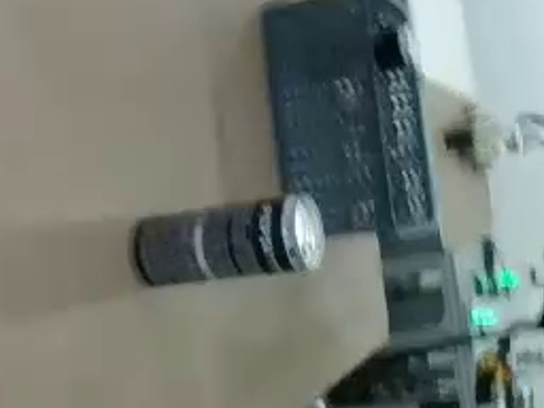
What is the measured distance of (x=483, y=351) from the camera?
2.824m

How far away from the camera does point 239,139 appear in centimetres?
79.5

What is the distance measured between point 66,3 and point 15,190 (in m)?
0.158

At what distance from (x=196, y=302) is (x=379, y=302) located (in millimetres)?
566

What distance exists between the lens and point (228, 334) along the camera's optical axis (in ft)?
2.337

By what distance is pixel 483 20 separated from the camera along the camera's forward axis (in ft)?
14.235

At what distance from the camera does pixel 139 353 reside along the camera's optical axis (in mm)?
579

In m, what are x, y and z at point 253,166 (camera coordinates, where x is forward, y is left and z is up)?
(0.821, 0.020, 0.040)

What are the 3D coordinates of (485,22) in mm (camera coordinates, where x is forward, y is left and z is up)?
(4332, -1227, 1096)

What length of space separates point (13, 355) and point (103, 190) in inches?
6.20

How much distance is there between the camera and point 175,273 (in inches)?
22.82

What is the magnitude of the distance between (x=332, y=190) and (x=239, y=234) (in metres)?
0.318

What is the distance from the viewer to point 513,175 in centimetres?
417.7

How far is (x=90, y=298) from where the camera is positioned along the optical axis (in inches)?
20.98

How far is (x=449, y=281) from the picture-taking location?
260.1 centimetres

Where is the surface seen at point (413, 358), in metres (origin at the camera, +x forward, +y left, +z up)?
(3.001, -0.566, -0.615)
